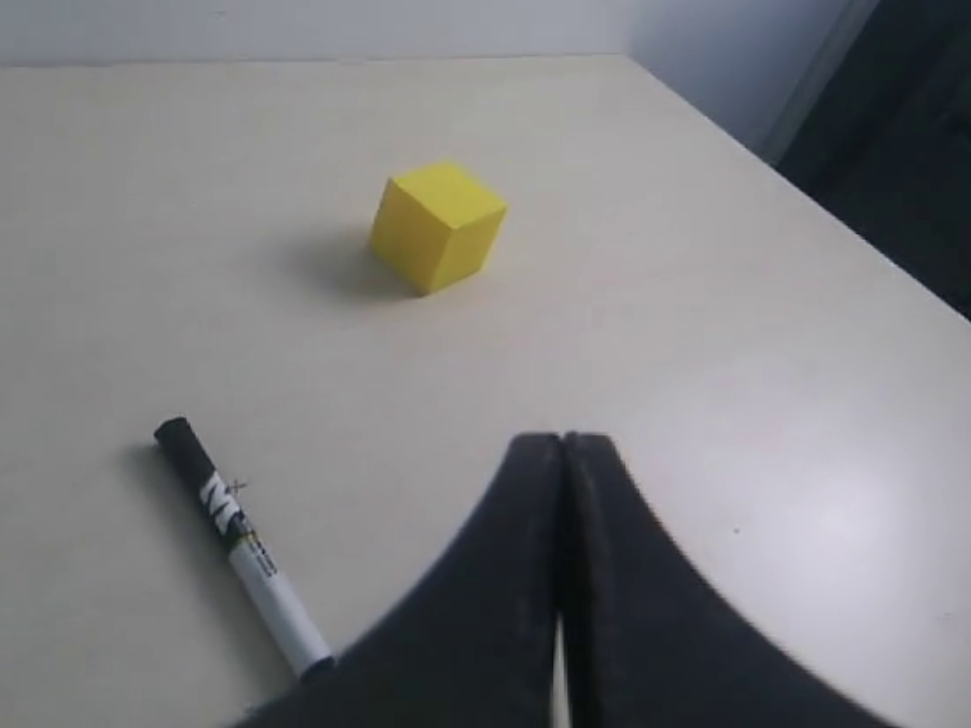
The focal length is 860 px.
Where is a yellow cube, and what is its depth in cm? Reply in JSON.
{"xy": [437, 226], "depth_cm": 54.2}
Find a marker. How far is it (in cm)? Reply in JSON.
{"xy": [240, 543], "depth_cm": 38.2}
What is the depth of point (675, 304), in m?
0.67
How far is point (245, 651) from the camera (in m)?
0.36
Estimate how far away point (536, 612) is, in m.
0.07
